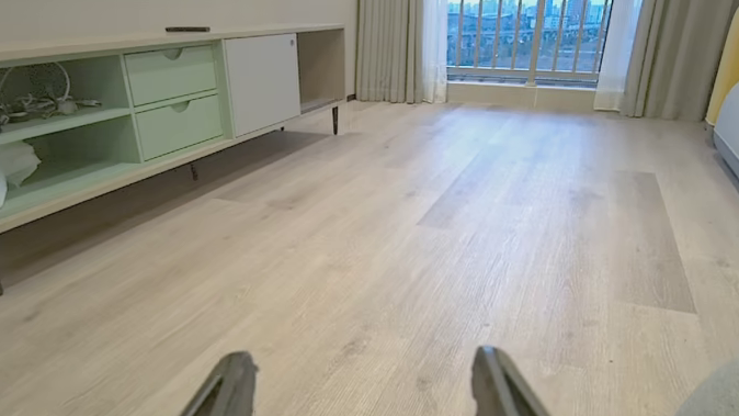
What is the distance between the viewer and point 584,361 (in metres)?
0.979

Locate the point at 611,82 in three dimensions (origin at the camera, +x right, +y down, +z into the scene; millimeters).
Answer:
(1434, -731, 3363)

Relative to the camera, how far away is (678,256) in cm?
141.1

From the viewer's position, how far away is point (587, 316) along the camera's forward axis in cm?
112.7

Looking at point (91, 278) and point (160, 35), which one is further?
point (160, 35)

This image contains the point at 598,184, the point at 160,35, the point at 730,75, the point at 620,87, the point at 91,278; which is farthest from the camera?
the point at 620,87

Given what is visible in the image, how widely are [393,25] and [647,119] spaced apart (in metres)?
1.607

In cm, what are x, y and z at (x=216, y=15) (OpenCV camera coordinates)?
(-62.0, -77.2, 230.9)

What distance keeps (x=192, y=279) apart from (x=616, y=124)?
251.8 cm

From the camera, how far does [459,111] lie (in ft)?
11.152

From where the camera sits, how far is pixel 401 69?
3636mm

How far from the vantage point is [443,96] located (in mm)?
3650

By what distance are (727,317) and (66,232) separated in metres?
1.698

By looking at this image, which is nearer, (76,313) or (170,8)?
(76,313)

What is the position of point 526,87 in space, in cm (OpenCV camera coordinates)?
(97.5, -73.4, 351.0)

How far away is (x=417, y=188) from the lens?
194.9cm

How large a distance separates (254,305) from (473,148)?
1604 millimetres

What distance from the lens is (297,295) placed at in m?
1.210

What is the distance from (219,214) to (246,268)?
40.9 cm

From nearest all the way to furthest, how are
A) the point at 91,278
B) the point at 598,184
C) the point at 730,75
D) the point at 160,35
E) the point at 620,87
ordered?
the point at 91,278 < the point at 160,35 < the point at 598,184 < the point at 730,75 < the point at 620,87

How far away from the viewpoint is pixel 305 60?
2494 millimetres

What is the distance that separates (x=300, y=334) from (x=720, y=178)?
1.789 m

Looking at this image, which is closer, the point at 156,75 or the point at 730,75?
the point at 156,75
